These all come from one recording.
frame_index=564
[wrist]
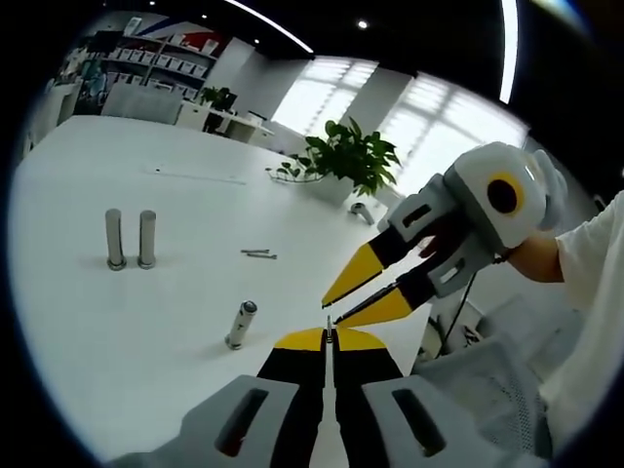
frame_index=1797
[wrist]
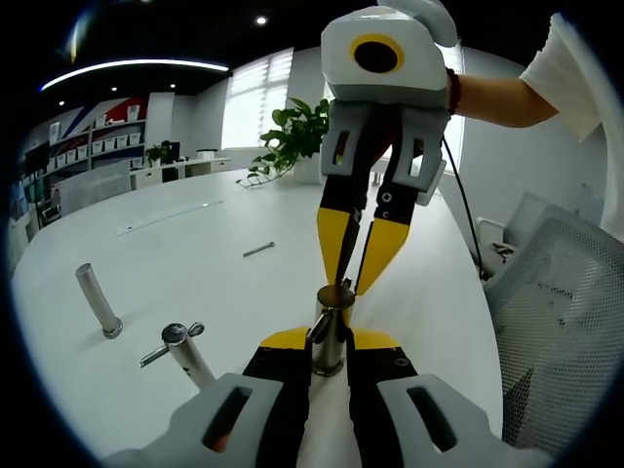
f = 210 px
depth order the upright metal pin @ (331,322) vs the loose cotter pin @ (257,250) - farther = loose cotter pin
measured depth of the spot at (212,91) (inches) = 130.4
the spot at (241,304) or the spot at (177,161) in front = spot at (241,304)
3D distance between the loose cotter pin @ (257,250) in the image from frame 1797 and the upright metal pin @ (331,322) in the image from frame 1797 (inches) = 7.6
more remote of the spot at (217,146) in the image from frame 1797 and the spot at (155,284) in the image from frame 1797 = spot at (217,146) in the image from frame 1797
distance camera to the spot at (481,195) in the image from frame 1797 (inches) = 67.2
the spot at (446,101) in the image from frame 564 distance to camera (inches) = 73.5
